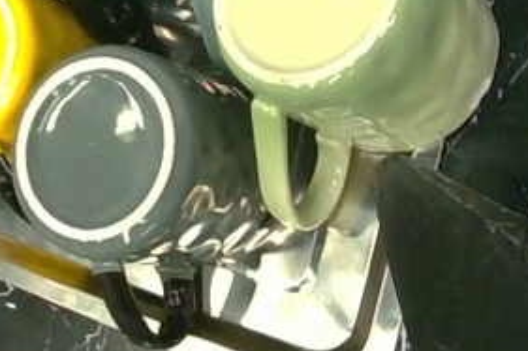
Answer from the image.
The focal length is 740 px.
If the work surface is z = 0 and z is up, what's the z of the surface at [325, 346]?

roughly 0.0 cm

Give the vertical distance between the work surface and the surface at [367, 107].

roughly 7.9 cm

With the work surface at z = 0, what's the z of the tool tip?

roughly 19.3 cm

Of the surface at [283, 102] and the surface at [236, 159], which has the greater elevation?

the surface at [283, 102]

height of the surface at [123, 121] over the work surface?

roughly 8.9 cm

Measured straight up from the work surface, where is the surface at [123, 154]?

roughly 8.9 cm

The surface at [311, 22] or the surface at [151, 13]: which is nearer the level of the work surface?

the surface at [151, 13]

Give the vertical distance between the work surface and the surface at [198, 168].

roughly 8.1 cm

